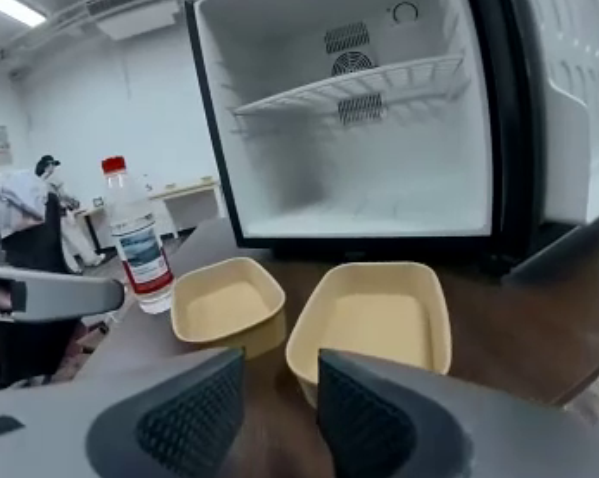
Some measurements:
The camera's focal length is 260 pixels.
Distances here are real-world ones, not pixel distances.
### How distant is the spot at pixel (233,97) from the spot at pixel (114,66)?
About 390.0cm

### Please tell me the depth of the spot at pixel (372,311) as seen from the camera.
About 27.3cm

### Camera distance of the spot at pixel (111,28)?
About 212.9cm

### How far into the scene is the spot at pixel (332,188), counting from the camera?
About 56.7cm

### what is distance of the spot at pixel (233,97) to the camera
About 40.8cm

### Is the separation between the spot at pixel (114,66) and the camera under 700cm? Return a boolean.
True

